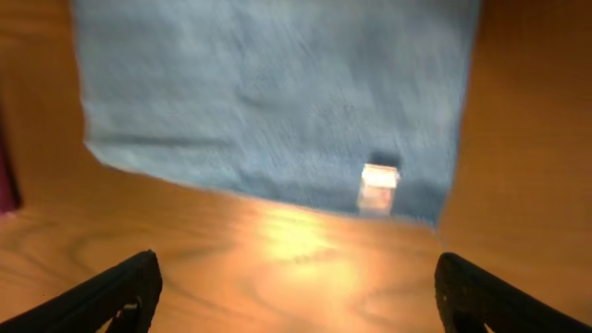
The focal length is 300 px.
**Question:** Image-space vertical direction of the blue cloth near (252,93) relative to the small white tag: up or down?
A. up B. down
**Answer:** A. up

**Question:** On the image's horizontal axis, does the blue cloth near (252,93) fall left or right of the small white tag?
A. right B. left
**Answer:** B. left

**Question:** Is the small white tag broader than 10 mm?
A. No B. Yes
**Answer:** B. Yes

